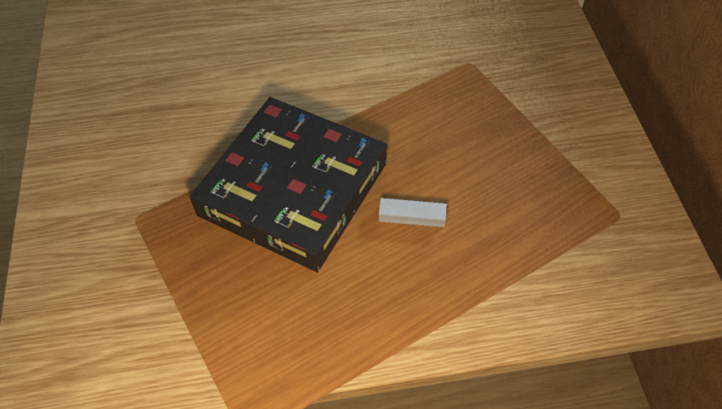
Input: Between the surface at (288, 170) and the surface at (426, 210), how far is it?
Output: Around 184 millimetres
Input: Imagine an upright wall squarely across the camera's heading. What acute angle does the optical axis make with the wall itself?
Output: Around 34°
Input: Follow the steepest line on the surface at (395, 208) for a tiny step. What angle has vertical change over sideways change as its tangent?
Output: Around 0°
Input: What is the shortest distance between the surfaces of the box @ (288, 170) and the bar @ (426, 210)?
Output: Around 24 millimetres
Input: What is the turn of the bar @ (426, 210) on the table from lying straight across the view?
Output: Around 6°
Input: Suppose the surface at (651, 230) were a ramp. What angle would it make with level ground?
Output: Around 0°
